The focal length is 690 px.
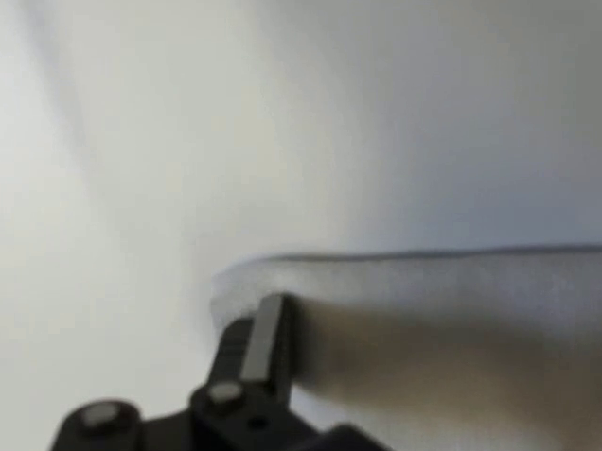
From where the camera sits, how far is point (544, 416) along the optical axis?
0.158m

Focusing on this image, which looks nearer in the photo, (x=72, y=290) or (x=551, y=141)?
(x=551, y=141)

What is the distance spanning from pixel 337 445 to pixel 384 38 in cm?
8.9

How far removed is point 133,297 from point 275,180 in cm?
4.9

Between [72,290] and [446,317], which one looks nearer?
[446,317]

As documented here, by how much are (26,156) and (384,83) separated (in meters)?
0.087

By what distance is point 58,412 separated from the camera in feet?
0.629

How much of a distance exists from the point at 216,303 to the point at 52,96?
6.1 cm

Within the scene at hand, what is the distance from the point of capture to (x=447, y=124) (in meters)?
0.150

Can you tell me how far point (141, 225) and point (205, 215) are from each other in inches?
0.65

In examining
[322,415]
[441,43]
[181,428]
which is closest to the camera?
[181,428]

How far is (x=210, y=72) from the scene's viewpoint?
156 mm

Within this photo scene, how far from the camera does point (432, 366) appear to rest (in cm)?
16.1

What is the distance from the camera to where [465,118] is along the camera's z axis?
0.149 metres

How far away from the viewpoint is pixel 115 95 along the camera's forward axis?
16.2 cm

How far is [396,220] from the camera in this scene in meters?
0.158

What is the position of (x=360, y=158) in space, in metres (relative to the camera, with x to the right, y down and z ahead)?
(0.013, -0.015, 0.156)

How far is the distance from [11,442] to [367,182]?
12.6cm

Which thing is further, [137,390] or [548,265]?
[137,390]

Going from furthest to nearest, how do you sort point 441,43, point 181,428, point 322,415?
point 322,415 → point 441,43 → point 181,428

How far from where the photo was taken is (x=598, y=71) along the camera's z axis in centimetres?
14.1

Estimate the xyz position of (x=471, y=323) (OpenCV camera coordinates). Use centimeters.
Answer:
(3.9, 2.3, 15.6)

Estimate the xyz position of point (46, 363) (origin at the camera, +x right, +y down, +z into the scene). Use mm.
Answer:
(-67, 37, 188)
